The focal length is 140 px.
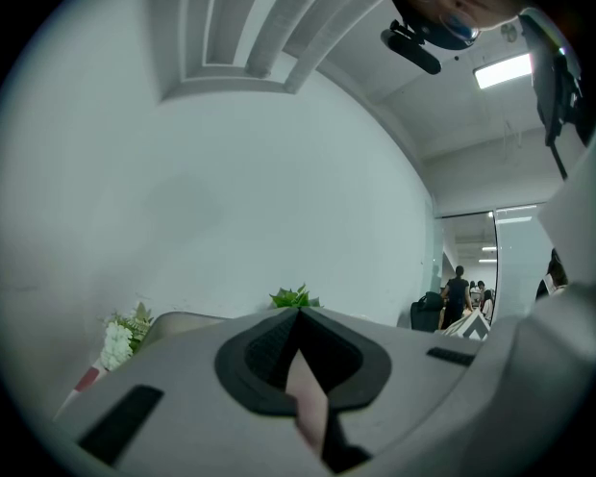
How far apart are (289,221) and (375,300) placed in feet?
2.49

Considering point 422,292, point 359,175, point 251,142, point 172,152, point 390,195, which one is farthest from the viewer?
point 422,292

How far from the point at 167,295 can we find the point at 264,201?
0.47 metres

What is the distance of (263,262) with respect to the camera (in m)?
0.52

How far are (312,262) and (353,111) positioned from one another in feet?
4.09

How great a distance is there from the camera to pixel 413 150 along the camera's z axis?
146.0cm

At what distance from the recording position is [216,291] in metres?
0.43

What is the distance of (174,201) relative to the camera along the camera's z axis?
38.4 centimetres

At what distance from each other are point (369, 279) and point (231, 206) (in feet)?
2.73

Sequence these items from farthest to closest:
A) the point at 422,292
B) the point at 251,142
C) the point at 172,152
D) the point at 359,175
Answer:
the point at 422,292 → the point at 359,175 → the point at 251,142 → the point at 172,152

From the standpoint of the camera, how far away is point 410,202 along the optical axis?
4.181 ft

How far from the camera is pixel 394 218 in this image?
1026mm

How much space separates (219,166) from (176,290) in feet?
1.49

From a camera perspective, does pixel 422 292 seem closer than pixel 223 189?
No

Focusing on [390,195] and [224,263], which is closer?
[224,263]

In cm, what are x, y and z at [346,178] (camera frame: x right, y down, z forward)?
(27.8, -34.4, 77.3)

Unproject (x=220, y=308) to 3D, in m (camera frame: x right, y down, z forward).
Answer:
(-0.263, 0.240, 0.434)

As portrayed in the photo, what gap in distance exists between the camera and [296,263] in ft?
1.92

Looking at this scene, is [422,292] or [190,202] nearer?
[190,202]

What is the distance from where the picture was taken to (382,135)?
44.23 inches

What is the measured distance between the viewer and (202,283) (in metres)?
0.41

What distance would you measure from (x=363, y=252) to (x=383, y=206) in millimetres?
417

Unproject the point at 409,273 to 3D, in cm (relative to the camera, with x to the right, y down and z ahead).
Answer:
(104.5, 33.0, 114.7)
